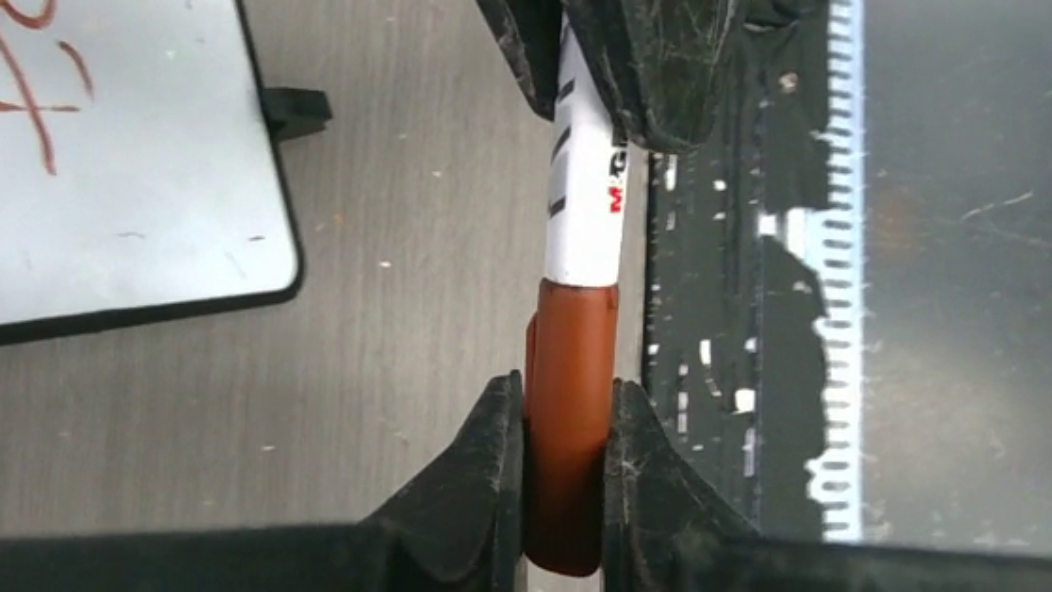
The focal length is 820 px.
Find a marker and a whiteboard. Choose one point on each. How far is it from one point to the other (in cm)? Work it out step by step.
Marker: pixel (572, 330), depth ~ 10.8 cm
Whiteboard: pixel (27, 180), depth ~ 23.4 cm
Difference across the image ~ 16.3 cm
Depth difference = 23.4 - 10.8 = 12.6 cm
Straight-line distance = sqrt(difference across the image**2 + depth difference**2) = sqrt(16.3**2 + 12.6**2) = 20.6 cm
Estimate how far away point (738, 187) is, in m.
0.437
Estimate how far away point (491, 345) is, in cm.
38.8
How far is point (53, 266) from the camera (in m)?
0.236
